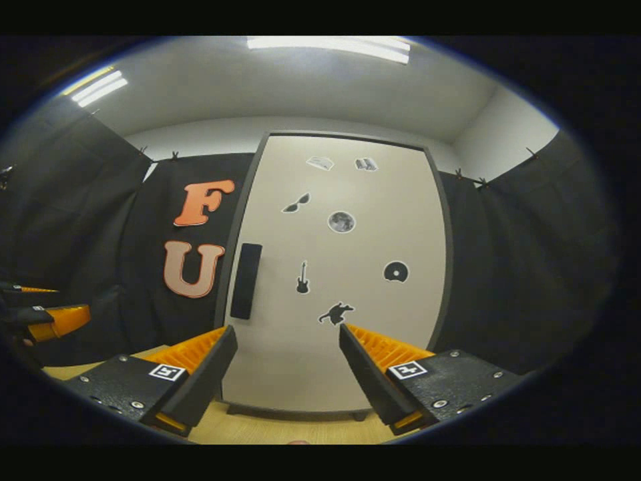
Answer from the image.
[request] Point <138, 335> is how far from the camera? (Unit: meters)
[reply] Somewhere near 0.661 m.
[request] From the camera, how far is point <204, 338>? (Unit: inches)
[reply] Approximately 4.2 in.
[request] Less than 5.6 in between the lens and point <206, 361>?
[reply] Yes.
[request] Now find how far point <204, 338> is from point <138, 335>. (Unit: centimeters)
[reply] It's about 124.5 cm.
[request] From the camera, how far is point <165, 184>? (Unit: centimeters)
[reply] That's 88.5 cm.
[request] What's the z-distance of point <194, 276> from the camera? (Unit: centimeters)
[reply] Approximately 85.6 cm.
